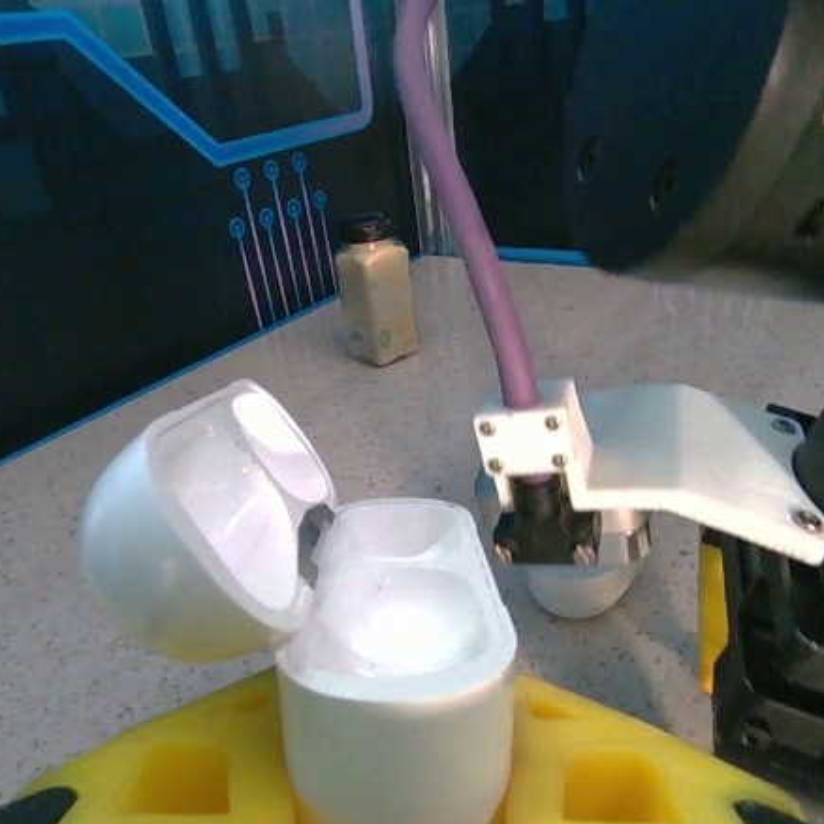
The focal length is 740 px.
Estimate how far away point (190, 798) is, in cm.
7.0
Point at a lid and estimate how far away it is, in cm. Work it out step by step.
Pixel: (207, 516)
Endpoints: (156, 422), (267, 644)
Span in pixels = √((267 − 156)² + (644 − 422)²) = 248 px
Physical span ≈ 2.1 cm
Distance from the camera = focal length × physical span ÷ span in pixels = 740 × 2.1 ÷ 248 = 6.3 cm
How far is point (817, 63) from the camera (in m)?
0.078
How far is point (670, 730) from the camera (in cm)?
24.6
